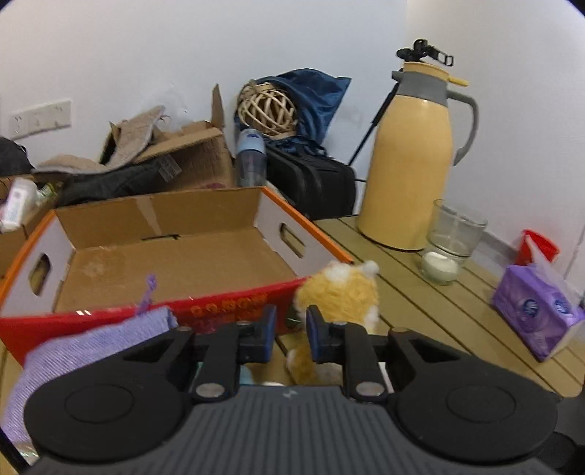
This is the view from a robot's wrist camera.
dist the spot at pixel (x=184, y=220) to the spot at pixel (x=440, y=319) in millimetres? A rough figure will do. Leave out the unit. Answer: 374
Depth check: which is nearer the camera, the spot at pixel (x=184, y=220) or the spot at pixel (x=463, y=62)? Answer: spot at pixel (x=184, y=220)
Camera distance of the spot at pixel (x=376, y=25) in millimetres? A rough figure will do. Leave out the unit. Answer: 910
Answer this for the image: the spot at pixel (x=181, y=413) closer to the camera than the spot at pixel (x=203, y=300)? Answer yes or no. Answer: yes
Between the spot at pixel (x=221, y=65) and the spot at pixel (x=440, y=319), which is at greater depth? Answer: spot at pixel (x=221, y=65)
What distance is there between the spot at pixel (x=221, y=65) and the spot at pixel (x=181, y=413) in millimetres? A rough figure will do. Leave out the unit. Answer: 977
